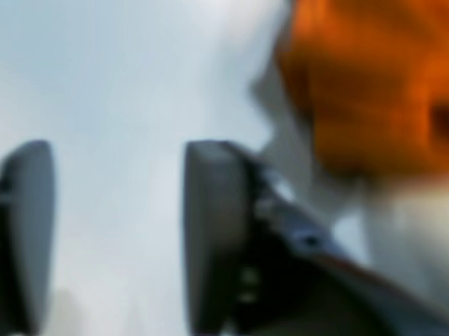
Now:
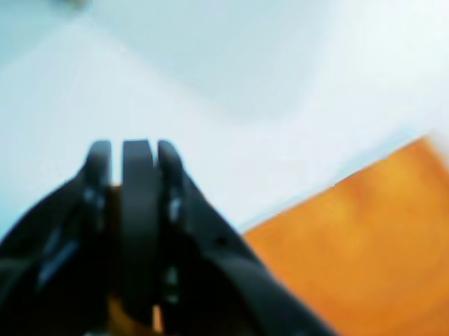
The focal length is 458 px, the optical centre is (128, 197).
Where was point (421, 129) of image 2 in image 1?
out of view
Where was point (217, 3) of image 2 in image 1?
out of view
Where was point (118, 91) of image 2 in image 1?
out of view
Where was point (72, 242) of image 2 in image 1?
on the gripper
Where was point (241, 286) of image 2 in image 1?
on the gripper
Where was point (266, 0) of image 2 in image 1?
out of view
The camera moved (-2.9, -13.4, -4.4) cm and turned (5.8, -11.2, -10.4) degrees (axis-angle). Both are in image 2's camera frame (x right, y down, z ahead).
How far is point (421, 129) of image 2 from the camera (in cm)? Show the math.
Match in image 1: out of view, so can't triangulate
Estimated depth ~ 30.8 cm
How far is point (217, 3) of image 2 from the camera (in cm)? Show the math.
Match in image 1: out of view, so can't triangulate
Estimated depth ~ 35.4 cm
